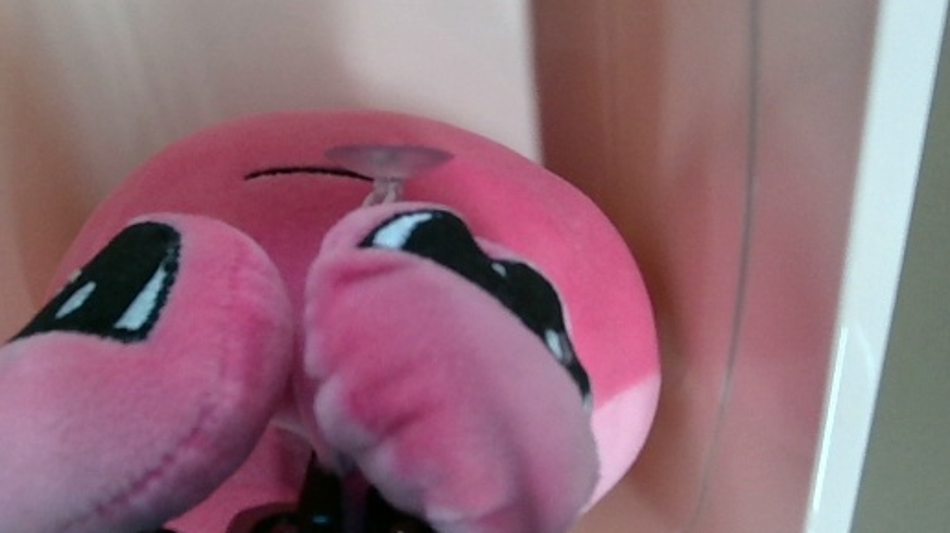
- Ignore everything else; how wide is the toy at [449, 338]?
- ~9 cm.
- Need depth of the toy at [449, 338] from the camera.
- ~10 cm.
